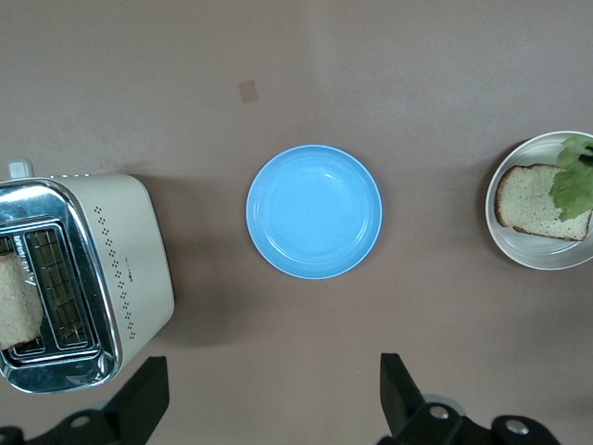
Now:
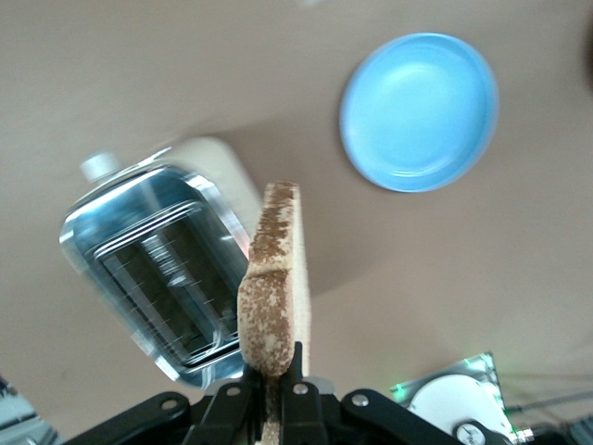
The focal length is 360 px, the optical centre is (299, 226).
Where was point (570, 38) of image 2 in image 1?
[462, 186]
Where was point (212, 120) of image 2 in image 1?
[145, 164]
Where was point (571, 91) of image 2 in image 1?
[460, 231]
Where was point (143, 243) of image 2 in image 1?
[11, 239]
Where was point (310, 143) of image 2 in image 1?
[221, 207]
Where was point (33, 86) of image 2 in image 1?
[15, 98]
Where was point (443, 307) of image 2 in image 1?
[314, 400]
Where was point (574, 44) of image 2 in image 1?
[464, 192]
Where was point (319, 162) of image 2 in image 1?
[224, 226]
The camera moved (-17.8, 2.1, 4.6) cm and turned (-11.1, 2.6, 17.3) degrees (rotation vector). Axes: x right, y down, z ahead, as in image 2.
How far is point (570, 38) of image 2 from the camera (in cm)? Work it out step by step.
In image 1: (462, 186)
Lens distortion: small
Corrected for the turn = (462, 186) rotated by (11.1, -2.6, -17.3) degrees = (421, 68)
Parallax in x = 421 − 570 = -149 px
Pixels from centre = 421 − 299 = 122 px
Depth = (focal length × move right − pixels from centre × move ahead) ÷ parallax = (360 × (-17.8) − 122 × 4.6) ÷ (-149) = (-6408 − 561.2) ÷ (-149) = -6969.2 ÷ (-149) = 46.8 cm
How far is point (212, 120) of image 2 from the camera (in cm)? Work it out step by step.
In image 1: (145, 164)
Lens distortion: small
Corrected for the turn = (145, 164) rotated by (11.1, -2.6, -17.3) degrees = (95, 143)
Parallax in x = 95 − 212 = -117 px
Pixels from centre = 95 − 299 = -204 px
Depth = (focal length × move right − pixels from centre × move ahead) ÷ parallax = (360 × (-17.8) − (-204) × 4.6) ÷ (-117) = (-6408 − (-938.4)) ÷ (-117) = -5469.6 ÷ (-117) = 46.7 cm
